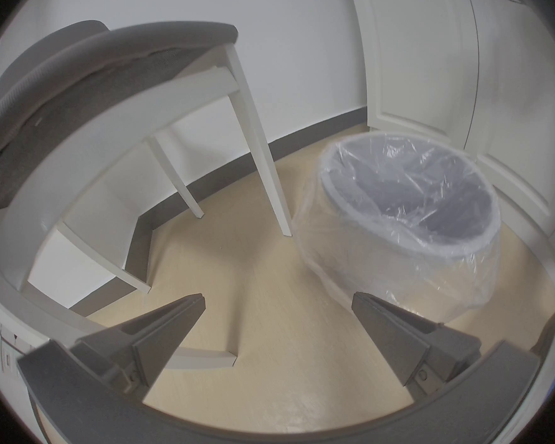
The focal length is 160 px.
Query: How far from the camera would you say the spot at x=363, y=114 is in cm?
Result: 79.0cm.
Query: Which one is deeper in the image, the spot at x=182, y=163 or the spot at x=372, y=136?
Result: The spot at x=182, y=163.
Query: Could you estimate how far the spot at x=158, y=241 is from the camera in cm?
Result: 58.2cm.
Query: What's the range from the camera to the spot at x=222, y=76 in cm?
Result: 15.0cm.
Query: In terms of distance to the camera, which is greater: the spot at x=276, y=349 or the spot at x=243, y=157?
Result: The spot at x=243, y=157.
